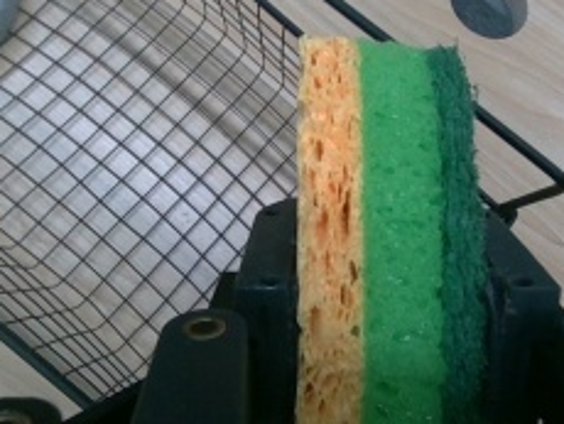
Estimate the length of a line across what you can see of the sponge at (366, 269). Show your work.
Physical size: about 2.6 cm
Edges: (299, 269), (483, 271)
Size in pixels = sqrt((483 - 299)^2 + (271 - 269)^2) = 184 px
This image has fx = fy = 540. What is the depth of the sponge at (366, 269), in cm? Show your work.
Depth = focal length * physical size / size in pixels = 540 * 2.6 / 184 = 7.6 cm
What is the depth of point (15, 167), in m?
0.243
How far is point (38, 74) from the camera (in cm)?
25.6
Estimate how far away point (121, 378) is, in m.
0.233
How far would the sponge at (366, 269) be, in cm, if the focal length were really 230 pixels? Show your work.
Depth = focal length * physical size / size in pixels = 230 * 2.6 / 184 = 3.2 cm
